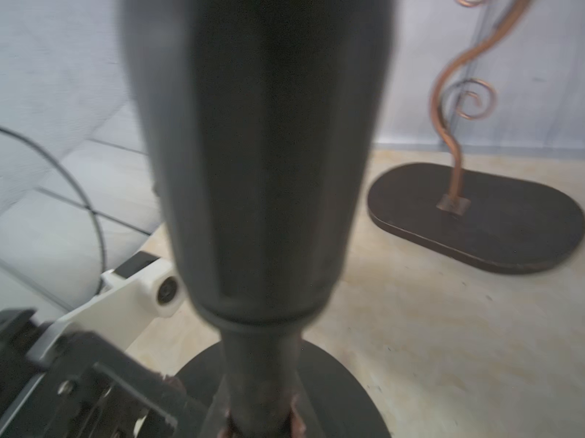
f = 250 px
measured fingertip distance to the disc at pixel x=518, y=230 ... 32.5 centimetres
